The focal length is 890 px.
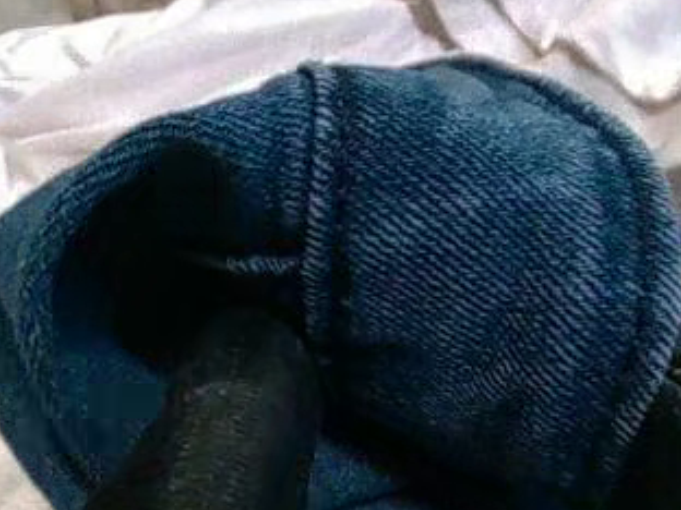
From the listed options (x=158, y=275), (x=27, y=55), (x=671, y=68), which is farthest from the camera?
(x=27, y=55)

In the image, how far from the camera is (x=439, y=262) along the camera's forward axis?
0.085 metres

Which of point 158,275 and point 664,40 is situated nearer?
point 158,275

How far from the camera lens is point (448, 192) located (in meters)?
0.084

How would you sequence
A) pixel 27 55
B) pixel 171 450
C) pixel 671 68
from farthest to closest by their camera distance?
pixel 27 55, pixel 671 68, pixel 171 450

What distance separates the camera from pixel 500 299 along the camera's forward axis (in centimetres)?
8.3

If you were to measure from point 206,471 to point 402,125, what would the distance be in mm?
37

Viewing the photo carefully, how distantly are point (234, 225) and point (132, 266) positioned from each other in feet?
0.044

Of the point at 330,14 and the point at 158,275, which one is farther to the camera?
the point at 330,14

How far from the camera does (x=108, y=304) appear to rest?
9.7 centimetres

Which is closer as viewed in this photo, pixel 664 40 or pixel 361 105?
pixel 361 105

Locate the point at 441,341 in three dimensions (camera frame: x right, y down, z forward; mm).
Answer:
(10, 9, 87)

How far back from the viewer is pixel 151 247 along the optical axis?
0.094m

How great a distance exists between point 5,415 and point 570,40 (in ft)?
0.759

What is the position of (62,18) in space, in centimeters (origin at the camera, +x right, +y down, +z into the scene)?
(-12.6, -10.7, 41.2)

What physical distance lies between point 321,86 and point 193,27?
0.903ft

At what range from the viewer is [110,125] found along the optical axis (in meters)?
0.335

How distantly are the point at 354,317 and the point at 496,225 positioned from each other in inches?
0.69

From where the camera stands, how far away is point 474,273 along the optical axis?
0.084 metres

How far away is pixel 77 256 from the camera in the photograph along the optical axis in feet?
0.301

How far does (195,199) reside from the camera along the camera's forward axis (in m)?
0.090

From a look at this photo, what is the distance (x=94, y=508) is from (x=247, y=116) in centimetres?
3.8

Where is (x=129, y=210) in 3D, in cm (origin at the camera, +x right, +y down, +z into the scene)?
(-2.1, -0.4, 9.1)
